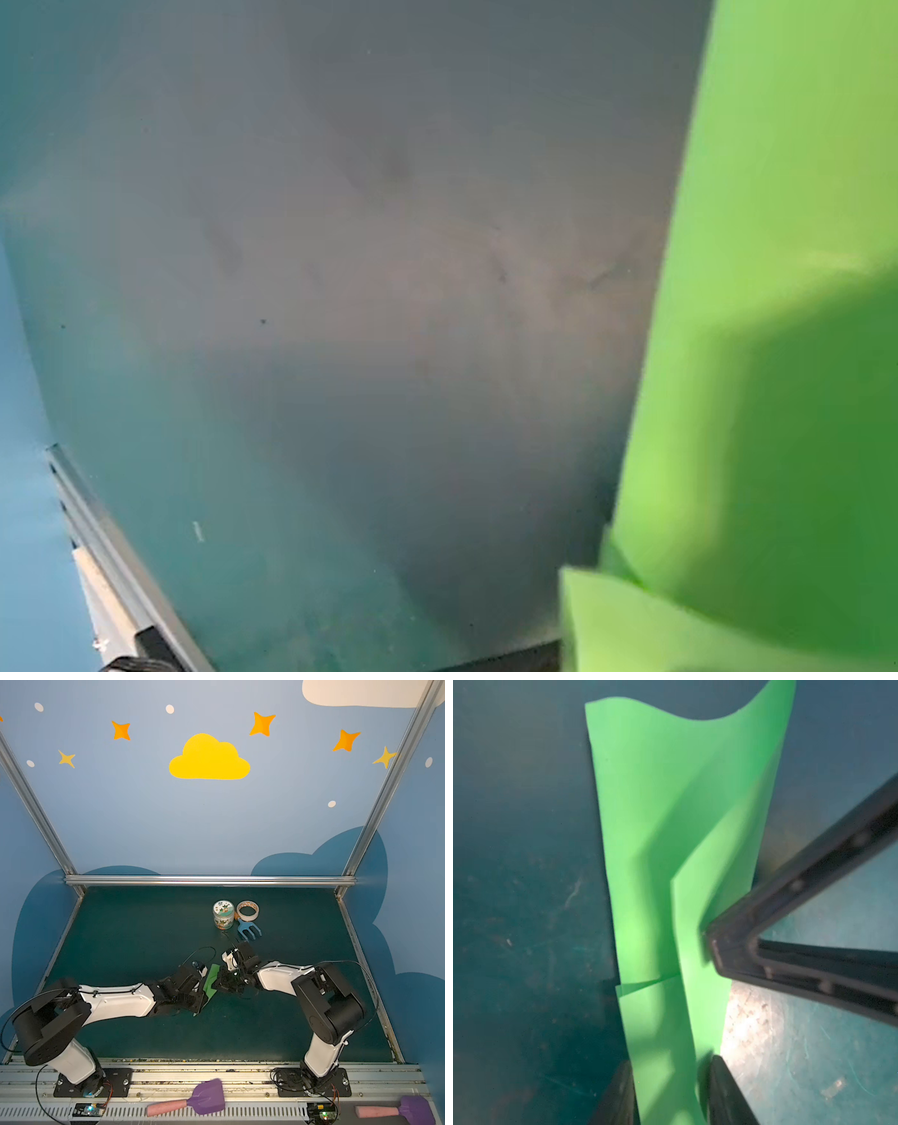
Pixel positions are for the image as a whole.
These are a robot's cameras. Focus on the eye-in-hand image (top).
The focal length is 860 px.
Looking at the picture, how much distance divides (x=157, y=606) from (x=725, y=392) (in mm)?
464

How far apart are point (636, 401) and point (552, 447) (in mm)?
25

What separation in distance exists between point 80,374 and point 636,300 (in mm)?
442

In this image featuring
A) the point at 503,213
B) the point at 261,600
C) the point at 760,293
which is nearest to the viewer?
the point at 760,293

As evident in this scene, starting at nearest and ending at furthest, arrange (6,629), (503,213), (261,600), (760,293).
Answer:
(760,293)
(503,213)
(261,600)
(6,629)

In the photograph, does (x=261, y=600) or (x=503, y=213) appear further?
(x=261, y=600)

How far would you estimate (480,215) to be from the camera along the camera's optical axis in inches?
5.60

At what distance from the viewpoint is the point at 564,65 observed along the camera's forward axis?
114 mm

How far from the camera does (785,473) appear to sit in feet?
0.323

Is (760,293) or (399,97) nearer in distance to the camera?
(760,293)

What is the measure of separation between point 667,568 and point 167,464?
0.303 m

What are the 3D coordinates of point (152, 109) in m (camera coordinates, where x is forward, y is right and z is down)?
(0.274, -0.081, -0.063)

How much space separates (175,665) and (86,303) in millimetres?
181

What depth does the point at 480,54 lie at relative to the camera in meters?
0.129

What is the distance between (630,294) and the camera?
116 mm

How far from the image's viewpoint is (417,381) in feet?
0.587

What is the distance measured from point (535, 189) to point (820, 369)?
0.053 m

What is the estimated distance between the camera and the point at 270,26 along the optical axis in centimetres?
18.7

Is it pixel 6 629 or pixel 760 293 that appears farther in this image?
pixel 6 629

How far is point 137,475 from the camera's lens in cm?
45.8

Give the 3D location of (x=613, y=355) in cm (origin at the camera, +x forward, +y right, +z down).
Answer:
(12.4, 2.5, 0.2)

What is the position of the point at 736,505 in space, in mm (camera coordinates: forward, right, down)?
(108, 37, 21)

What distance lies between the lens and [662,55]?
0.098 m
